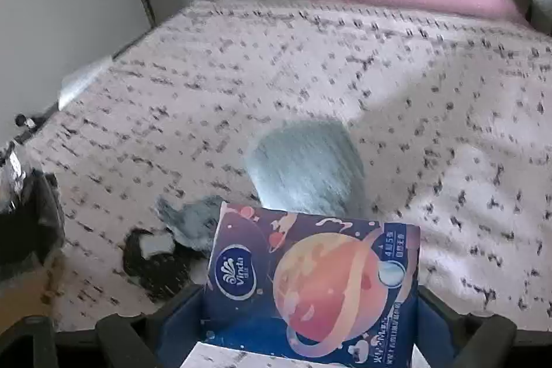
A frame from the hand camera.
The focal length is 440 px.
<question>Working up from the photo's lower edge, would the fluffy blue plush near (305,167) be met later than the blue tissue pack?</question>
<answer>Yes</answer>
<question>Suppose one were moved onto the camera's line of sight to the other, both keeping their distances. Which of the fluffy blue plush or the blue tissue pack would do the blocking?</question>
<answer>The blue tissue pack</answer>
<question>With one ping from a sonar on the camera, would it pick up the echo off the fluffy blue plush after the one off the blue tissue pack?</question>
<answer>Yes</answer>
